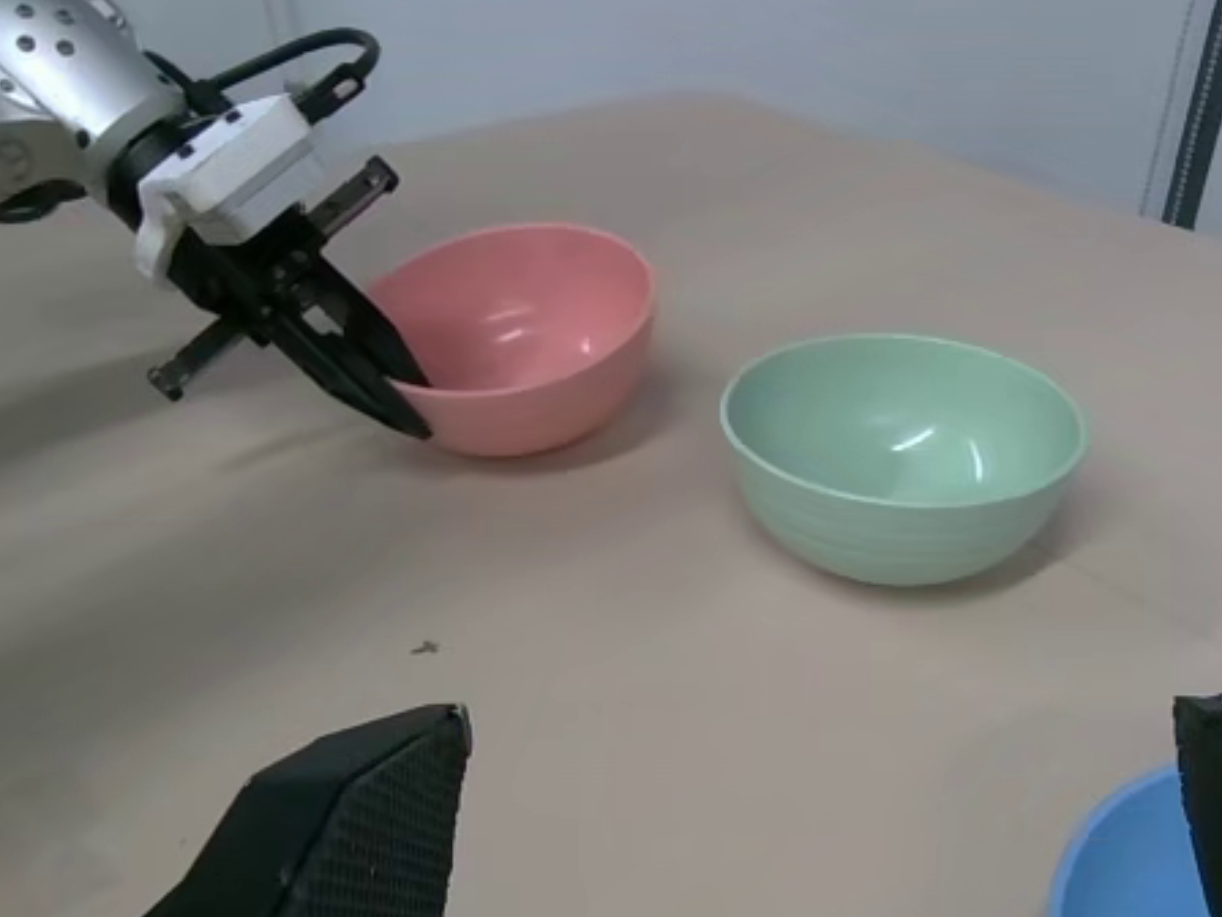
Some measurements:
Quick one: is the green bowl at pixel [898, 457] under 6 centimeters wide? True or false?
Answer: False
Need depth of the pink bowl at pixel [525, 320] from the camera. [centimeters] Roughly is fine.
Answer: Its depth is about 50 centimeters.
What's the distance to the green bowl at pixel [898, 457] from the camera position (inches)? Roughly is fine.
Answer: 17 inches.
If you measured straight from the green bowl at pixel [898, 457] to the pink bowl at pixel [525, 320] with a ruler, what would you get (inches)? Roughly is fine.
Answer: About 7 inches, straight-line.
